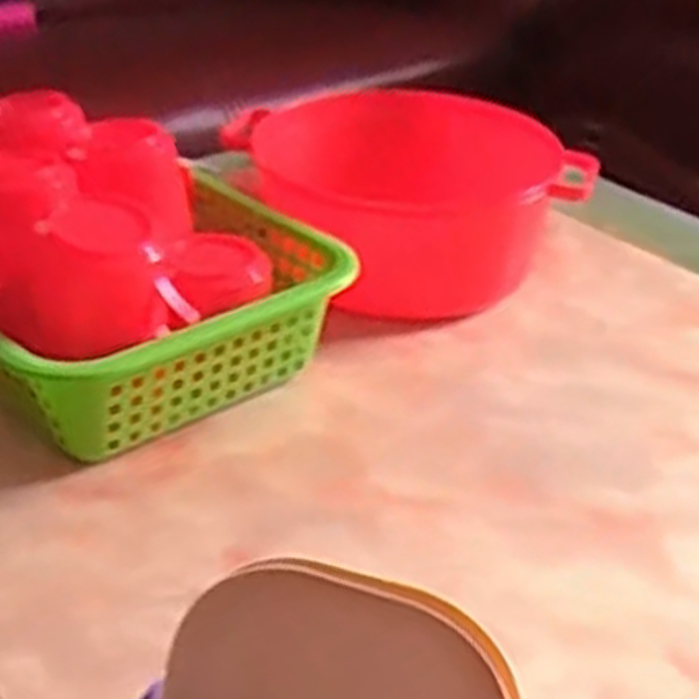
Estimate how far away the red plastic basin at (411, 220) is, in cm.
86.4
